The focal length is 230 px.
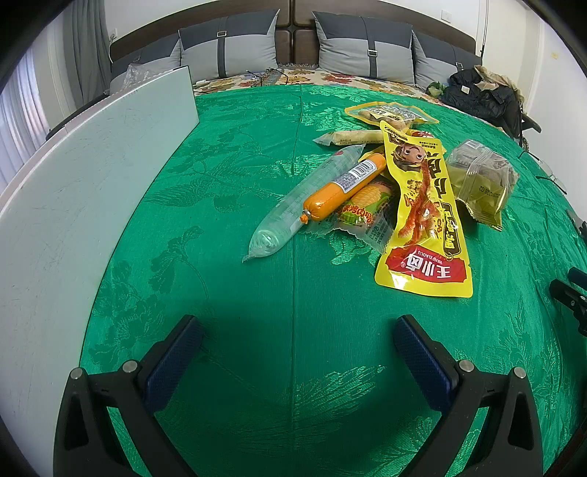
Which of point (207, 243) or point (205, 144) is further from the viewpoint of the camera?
point (205, 144)

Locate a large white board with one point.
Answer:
[84, 206]

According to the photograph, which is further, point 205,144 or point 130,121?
point 205,144

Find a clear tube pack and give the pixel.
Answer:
(286,211)

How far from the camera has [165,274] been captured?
13.1 centimetres

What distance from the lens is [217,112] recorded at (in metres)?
0.314

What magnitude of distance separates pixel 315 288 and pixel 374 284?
0.035m

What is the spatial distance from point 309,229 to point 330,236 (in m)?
0.015

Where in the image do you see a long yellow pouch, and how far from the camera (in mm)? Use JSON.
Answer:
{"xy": [426, 217], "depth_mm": 132}

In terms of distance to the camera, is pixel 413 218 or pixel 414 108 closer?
pixel 413 218

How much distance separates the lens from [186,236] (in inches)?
5.91

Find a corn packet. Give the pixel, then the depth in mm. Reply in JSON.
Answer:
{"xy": [367, 209], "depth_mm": 134}

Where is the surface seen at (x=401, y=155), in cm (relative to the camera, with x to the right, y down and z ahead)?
(8.6, -7.9, 16.0)

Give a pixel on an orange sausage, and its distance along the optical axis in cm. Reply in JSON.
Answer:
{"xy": [345, 187], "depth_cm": 13.7}

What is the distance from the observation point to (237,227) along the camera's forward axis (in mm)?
154

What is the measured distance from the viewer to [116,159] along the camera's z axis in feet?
0.435

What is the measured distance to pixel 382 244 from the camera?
0.404 feet

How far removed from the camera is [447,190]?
0.144 m

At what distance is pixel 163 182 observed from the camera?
193 millimetres

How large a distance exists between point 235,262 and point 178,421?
10.1 centimetres

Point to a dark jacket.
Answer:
(481, 95)

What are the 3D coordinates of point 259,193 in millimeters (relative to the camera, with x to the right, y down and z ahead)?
(-29, -47, 175)

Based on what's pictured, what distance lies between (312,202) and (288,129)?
0.173 m
